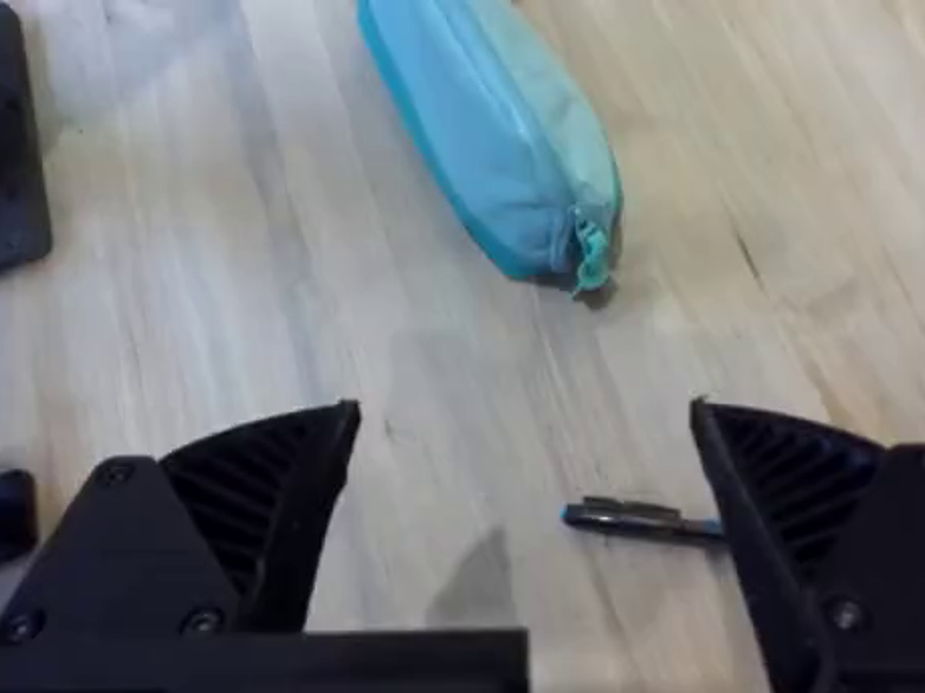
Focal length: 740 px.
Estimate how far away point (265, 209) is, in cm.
44.2
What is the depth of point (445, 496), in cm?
37.8
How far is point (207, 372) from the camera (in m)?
0.41
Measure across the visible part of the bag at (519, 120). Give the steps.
Physical span ≈ 9.1 cm
Endpoints: (432, 172), (578, 85)
Span in the image = √((578 − 432)² + (172 − 85)²) = 170 px
